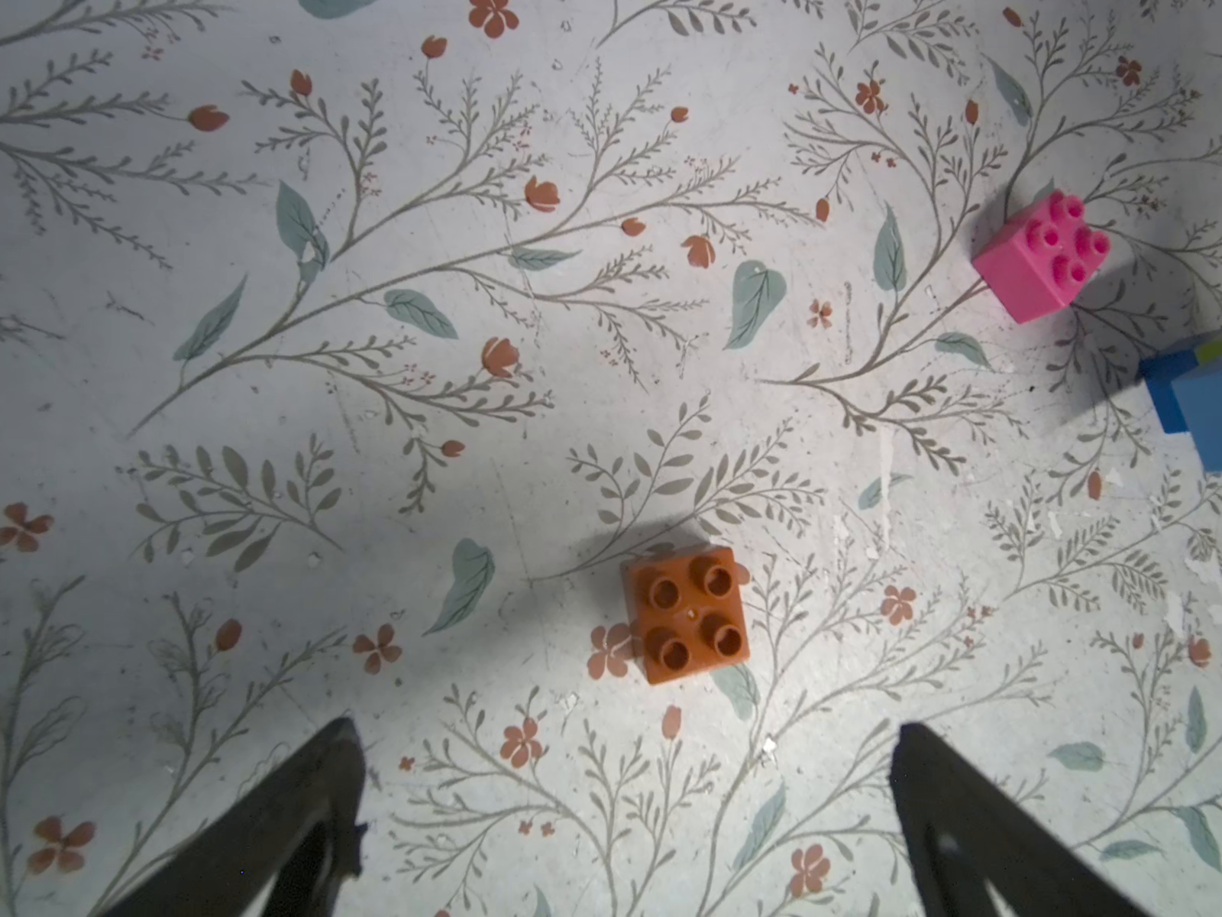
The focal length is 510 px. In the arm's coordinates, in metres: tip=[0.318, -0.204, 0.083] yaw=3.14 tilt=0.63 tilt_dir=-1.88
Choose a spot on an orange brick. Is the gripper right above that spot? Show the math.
Orange brick: at (685, 606)
Spot straight below the gripper: (597, 661)
Offset right in the picture: about 0.023 m
Offset up in the picture: about 0.017 m
Picture right, in the arm's axes = (cos(yaw), sin(yaw)) = (cos(3.14), sin(3.14)) = (-1.000, 0.002)
Picture up, in the arm's axes = (-sin(yaw), cos(yaw)) = (-0.002, -1.000)
Move = offset right * picture right + offset up * picture up = 0.023 * (-1.000, 0.002) + 0.017 * (-0.002, -1.000) = (-0.023, -0.017) m
New position = tip + move = (0.318, -0.204) + (-0.023, -0.017) = (0.295, -0.221) m
Length of the move = sqrt((-0.023)^2 + (-0.017)^2) = 0.029 m
Lined up (within 0.02 m)? 0.029 >= 0.02, so no
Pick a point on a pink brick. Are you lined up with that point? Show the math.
Pink brick: at (1036, 262)
Spot straight below the gripper: (597, 661)
Offset right in the picture: about 0.158 m
Offset up in the picture: about 0.128 m
Picture right, in the arm's axes = (cos(yaw), sin(yaw)) = (cos(3.14), sin(3.14)) = (-1.000, 0.002)
Picture up, in the arm's axes = (-sin(yaw), cos(yaw)) = (-0.002, -1.000)
Move = offset right * picture right + offset up * picture up = 0.158 * (-1.000, 0.002) + 0.128 * (-0.002, -1.000) = (-0.158, -0.128) m
New position = tip + move = (0.318, -0.204) + (-0.158, -0.128) = (0.160, -0.332) m
Length of the move = sqrt((-0.158)^2 + (-0.128)^2) = 0.203 m
Lined up (within 0.02 m)? 0.203 >= 0.02, so no
